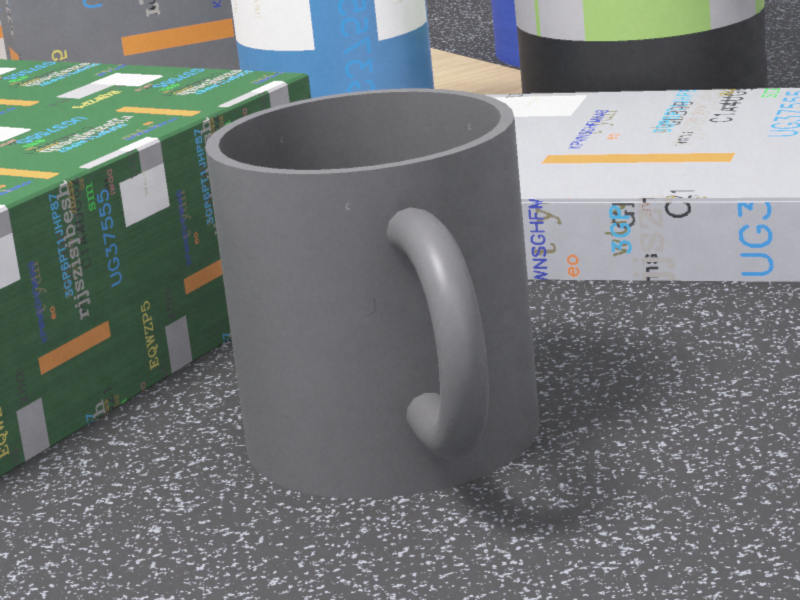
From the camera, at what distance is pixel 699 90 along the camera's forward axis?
64.9cm

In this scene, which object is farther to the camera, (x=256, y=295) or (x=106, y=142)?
(x=106, y=142)

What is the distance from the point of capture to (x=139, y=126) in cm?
51.9

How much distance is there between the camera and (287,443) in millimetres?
441

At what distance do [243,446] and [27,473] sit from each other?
5.2 centimetres

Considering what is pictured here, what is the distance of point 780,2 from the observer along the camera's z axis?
0.876 m

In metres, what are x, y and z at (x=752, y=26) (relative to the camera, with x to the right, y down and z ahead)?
(0.122, -0.094, 0.674)

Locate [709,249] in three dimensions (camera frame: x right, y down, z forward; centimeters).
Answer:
(8.6, -1.4, 54.3)

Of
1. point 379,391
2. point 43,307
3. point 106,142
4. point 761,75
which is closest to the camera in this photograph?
point 379,391

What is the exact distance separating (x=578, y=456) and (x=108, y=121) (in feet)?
0.547

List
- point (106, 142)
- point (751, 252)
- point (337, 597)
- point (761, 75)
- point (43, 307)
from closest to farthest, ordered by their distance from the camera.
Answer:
point (337, 597), point (43, 307), point (106, 142), point (751, 252), point (761, 75)

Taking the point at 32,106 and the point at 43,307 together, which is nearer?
the point at 43,307

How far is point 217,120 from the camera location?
52.5 cm

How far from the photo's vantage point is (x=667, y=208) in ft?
1.779

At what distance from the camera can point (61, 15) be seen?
27.53 inches

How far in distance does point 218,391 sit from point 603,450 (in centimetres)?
11.0

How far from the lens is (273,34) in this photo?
2.102ft

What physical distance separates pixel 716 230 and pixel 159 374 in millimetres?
158

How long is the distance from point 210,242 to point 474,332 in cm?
15.5

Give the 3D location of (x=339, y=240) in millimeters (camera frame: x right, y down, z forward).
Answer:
(-13, -13, 417)

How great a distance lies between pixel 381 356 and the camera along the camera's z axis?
425 mm

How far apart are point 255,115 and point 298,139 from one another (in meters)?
0.014

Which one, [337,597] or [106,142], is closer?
[337,597]
